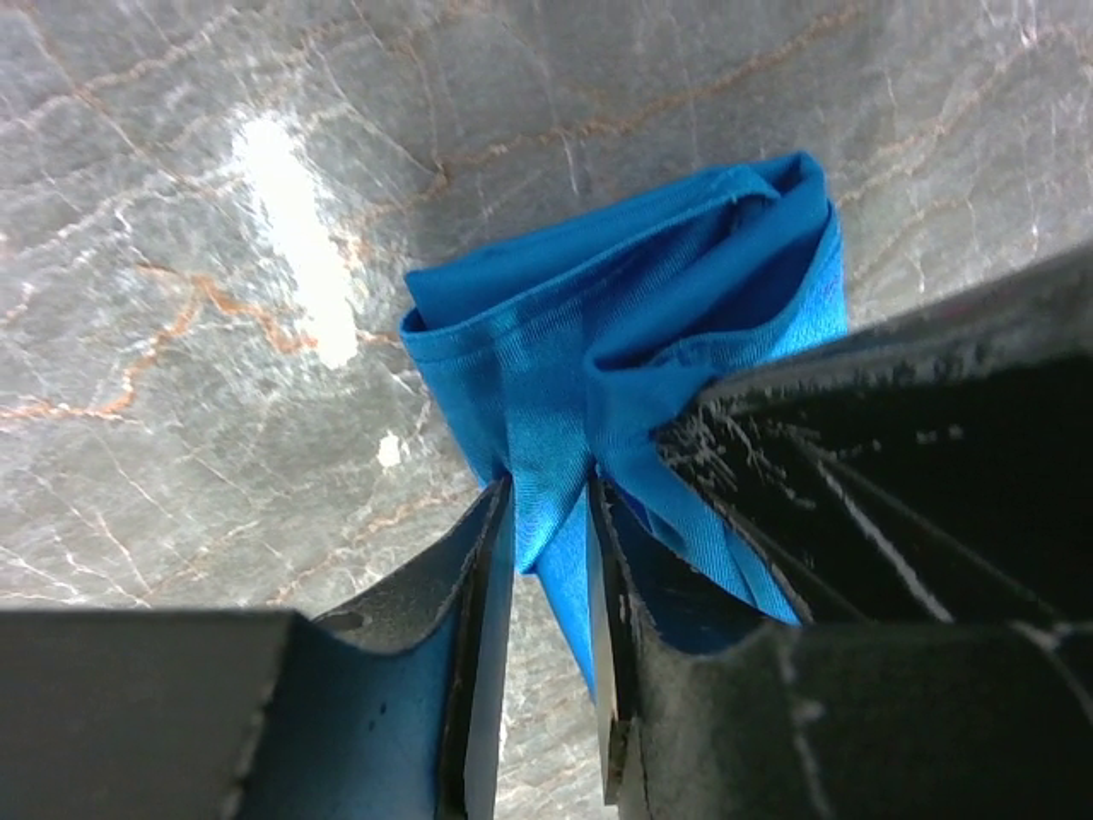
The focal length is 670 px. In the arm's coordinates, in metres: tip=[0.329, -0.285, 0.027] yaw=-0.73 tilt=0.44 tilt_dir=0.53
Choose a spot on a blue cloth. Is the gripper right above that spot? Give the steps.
Blue cloth: pixel (564, 340)
Going straight down, the gripper lands at: (548, 496)
Error right in the picture ~ 0.002 m
Error up in the picture ~ 0.040 m
Picture right, in the arm's axes = (cos(yaw), sin(yaw)) = (cos(-0.73), sin(-0.73)) = (0.745, -0.667)
Picture up, in the arm's axes = (-sin(yaw), cos(yaw)) = (0.667, 0.745)
Move = error right * picture right + error up * picture up = 0.002 * (0.745, -0.667) + 0.040 * (0.667, 0.745) = (0.028, 0.028) m
New position = tip + move = (0.329, -0.285) + (0.028, 0.028) = (0.357, -0.257) m
Length of the move = sqrt(0.028**2 + 0.028**2) = 0.040 m
Lined up (within 0.02 m)? 0.040 >= 0.02, so no
